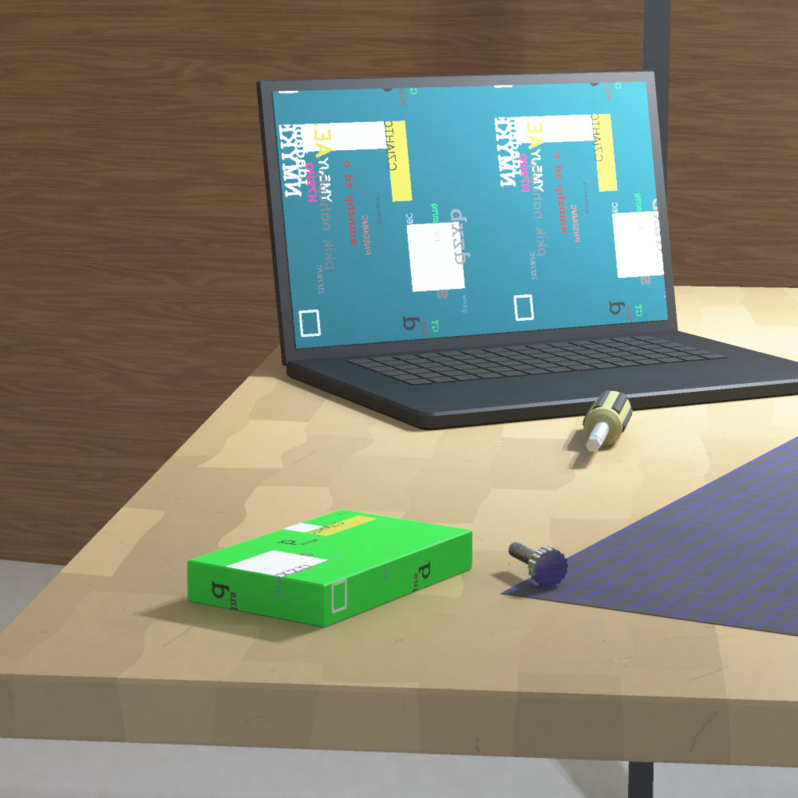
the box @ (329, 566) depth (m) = 1.14
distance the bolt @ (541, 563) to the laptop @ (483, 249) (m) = 0.69
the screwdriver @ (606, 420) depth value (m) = 1.51
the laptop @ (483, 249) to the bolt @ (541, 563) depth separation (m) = 0.66
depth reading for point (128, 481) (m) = 4.29
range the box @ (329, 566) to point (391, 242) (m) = 0.70
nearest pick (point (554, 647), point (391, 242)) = point (554, 647)
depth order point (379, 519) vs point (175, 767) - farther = point (175, 767)
